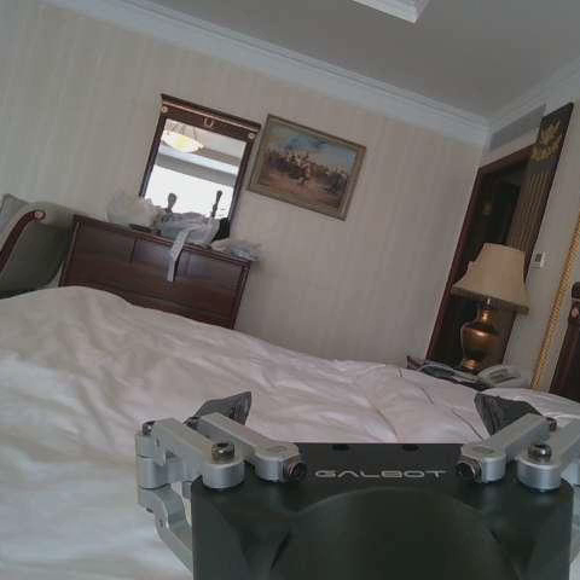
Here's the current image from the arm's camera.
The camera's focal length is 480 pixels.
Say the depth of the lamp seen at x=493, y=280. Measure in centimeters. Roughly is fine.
253 cm
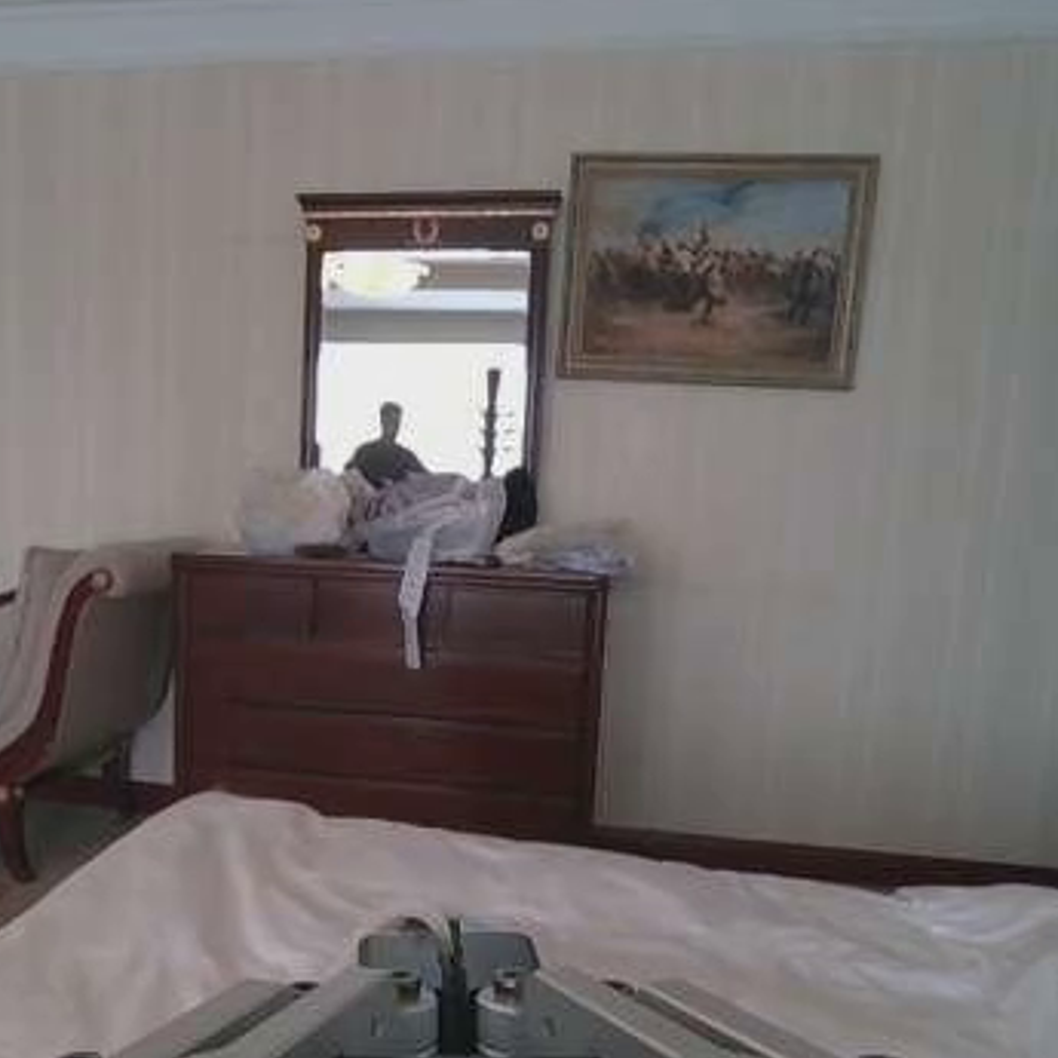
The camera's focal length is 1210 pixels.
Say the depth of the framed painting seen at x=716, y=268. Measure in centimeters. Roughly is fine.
333 cm
